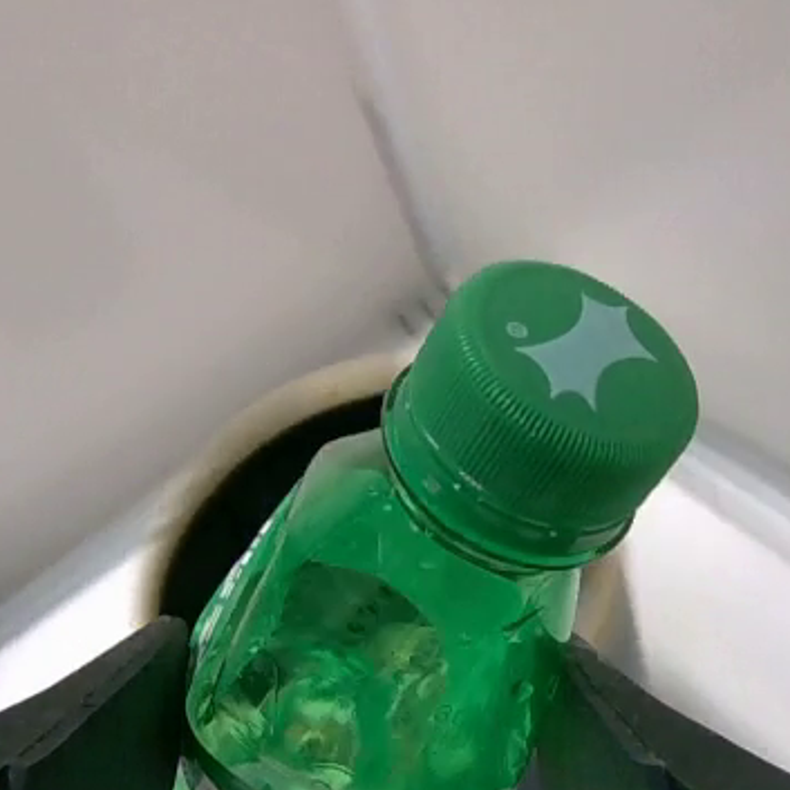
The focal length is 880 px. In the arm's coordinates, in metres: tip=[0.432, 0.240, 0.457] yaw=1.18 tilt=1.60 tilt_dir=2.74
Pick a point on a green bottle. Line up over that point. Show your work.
Green bottle: pixel (374, 668)
Going straight down, the gripper lands at: (359, 638)
Error right in the image ≈ 0.011 m
Error up in the image ≈ -0.024 m
Image right, in the arm's axes = (cos(yaw), sin(yaw)) = (cos(1.18), sin(1.18)) = (0.381, 0.925)
Image up, in the arm's axes = (-sin(yaw), cos(yaw)) = (-0.925, 0.381)
Move = error right * image right + error up * image up = 0.011 * (0.381, 0.925) + (-0.024) * (-0.925, 0.381) = (0.026, 0.001) m
New position = tip + move = (0.432, 0.240) + (0.026, 0.001) = (0.458, 0.241) m
Length of the move = sqrt(0.026^2 + 0.001^2) = 0.026 m
Lined up already (within 0.02 m)? 0.026 >= 0.02, so no
